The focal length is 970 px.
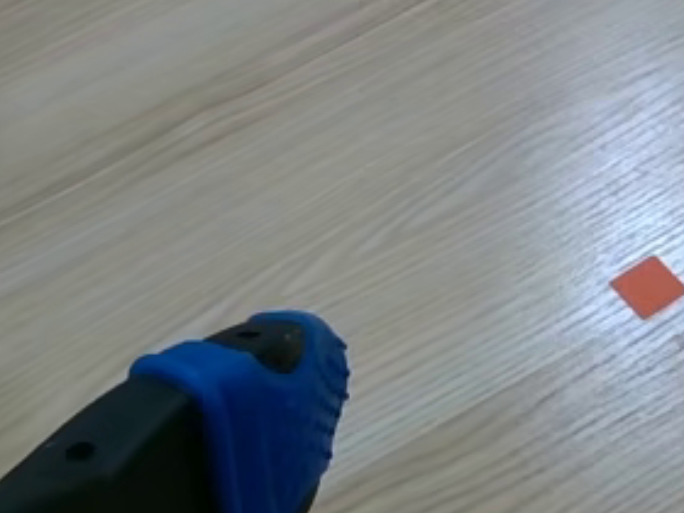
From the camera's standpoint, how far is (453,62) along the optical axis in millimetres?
402

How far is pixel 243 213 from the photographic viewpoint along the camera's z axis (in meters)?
0.390

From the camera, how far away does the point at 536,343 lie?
0.325m

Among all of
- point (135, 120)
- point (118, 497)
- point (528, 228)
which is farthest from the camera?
point (135, 120)

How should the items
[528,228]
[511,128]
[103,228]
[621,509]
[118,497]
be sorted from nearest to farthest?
[118,497] < [621,509] < [528,228] < [511,128] < [103,228]

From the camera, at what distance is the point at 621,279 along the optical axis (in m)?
0.328

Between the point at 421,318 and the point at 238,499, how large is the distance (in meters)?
0.241

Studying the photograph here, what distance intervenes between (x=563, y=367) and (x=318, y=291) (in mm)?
96

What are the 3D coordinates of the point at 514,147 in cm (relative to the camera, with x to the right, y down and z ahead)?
(6.7, -4.2, 37.1)

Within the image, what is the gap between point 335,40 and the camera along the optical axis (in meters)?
0.427

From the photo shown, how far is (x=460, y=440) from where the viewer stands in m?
0.315

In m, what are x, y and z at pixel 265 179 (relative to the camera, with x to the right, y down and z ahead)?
(-0.029, -0.030, 0.396)

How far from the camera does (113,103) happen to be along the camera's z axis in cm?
44.1

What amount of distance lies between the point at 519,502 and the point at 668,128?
157 mm

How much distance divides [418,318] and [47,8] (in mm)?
255

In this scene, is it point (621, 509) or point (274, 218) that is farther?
point (274, 218)

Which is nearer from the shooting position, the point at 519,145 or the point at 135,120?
the point at 519,145

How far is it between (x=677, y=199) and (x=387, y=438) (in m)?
0.136

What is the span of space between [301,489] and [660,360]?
0.723 feet

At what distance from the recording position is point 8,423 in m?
0.369

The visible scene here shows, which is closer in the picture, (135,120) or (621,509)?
(621,509)

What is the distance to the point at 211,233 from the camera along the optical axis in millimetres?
389

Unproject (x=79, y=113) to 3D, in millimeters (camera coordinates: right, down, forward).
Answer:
(-110, -61, 443)
